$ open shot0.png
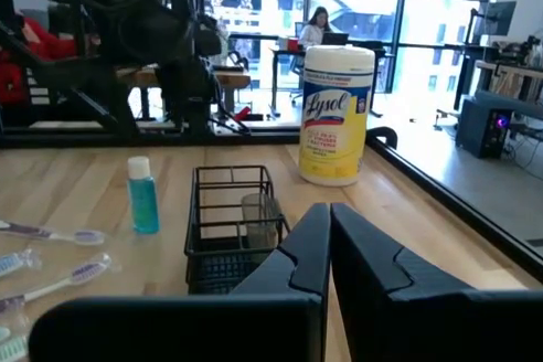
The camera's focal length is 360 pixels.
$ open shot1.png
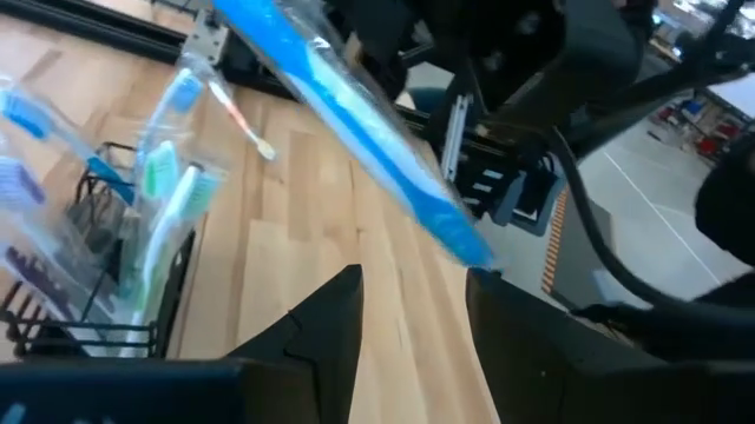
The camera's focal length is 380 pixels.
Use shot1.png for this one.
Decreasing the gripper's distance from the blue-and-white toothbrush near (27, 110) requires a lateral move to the left.
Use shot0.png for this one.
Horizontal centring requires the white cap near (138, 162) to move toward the right.
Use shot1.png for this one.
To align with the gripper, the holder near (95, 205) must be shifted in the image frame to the right.
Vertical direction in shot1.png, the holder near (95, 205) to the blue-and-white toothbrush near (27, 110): up.
